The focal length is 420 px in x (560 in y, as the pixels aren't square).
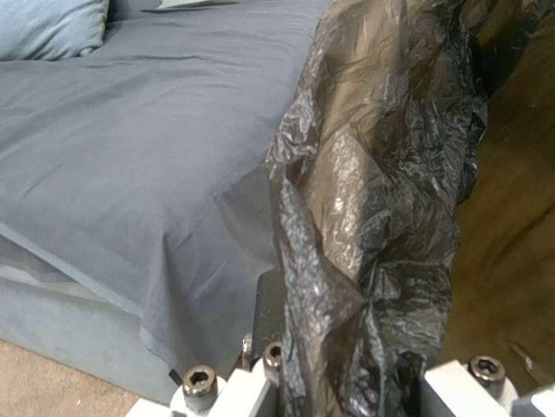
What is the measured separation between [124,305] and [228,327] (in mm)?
122

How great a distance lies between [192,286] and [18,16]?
0.800 meters

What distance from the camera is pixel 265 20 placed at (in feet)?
2.907

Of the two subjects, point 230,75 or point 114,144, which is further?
point 230,75

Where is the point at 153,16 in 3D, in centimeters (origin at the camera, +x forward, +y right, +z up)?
(106.1, -31.3, 36.1)

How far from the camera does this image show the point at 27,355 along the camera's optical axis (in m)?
0.728

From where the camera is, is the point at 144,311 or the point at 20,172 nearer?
the point at 144,311

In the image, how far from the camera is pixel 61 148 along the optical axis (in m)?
0.605

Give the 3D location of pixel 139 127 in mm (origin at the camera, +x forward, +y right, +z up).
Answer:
(616, -203, 88)

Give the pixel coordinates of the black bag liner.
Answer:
[355,257]

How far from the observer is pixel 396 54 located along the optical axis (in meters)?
0.120

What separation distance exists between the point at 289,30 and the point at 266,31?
0.166 ft

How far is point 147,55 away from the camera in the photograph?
866 mm

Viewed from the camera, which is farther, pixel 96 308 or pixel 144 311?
pixel 96 308

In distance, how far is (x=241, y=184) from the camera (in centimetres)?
53.6

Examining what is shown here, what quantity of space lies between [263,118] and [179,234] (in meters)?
0.215

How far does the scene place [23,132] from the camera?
669mm

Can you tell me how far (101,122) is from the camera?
0.651 m
